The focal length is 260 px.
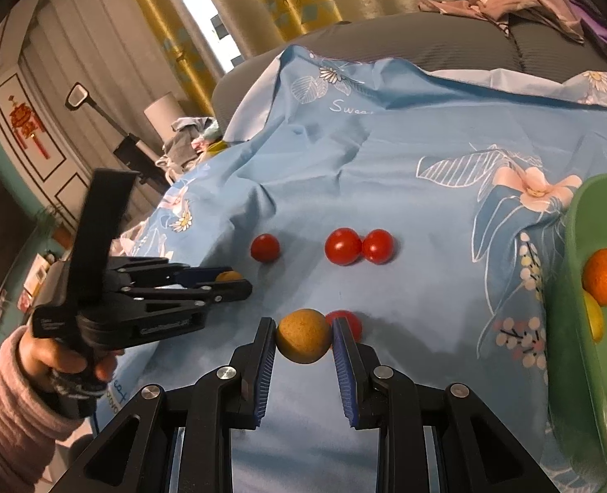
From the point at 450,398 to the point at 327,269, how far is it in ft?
0.550

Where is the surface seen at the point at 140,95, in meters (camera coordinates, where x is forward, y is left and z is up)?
(1.035, 0.902, 0.855)

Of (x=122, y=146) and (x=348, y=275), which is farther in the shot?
(x=122, y=146)

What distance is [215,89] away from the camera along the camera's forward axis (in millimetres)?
609

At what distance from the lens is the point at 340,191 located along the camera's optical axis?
0.272 metres

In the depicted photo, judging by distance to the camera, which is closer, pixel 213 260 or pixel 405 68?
pixel 213 260

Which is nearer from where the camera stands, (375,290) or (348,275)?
(375,290)

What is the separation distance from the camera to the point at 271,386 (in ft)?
0.540

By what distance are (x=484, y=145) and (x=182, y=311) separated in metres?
0.359

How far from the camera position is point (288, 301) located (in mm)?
214

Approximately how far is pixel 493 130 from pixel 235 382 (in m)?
0.400

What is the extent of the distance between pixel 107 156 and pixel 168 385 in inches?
80.34

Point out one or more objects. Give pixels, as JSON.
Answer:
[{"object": "green bowl", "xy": [572, 306]}, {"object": "pink sleeve", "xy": [10, 406]}, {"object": "grey sofa", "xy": [450, 40]}]

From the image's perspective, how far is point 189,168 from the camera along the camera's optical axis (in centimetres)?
66.9

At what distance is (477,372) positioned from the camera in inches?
4.42

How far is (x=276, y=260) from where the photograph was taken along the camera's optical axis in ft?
0.839

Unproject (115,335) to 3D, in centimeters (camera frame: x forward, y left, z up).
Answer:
(10.7, 10.4, -4.8)

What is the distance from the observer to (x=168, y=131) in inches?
38.44
